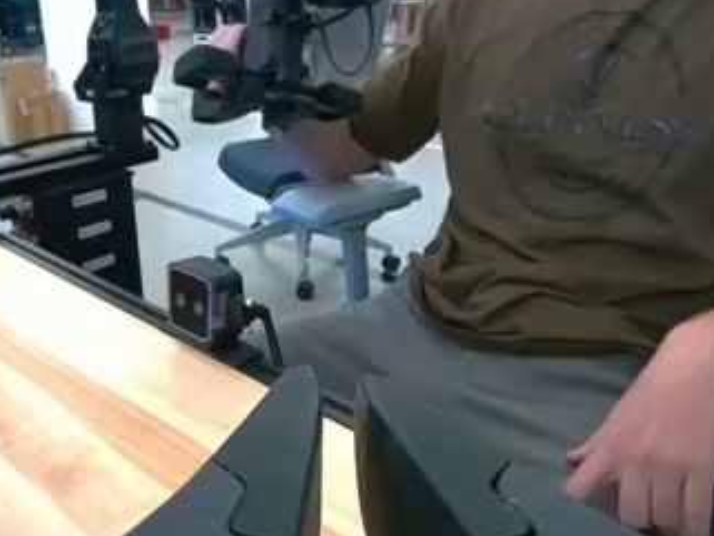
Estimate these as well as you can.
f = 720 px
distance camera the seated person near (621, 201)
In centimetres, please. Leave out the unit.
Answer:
61.8
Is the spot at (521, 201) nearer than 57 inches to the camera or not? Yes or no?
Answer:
Yes
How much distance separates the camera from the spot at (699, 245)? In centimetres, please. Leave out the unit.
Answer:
61.1
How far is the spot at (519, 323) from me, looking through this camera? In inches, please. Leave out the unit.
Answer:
26.2
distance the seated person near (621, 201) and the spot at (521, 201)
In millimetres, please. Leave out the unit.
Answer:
84
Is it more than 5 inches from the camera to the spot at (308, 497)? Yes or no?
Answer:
No
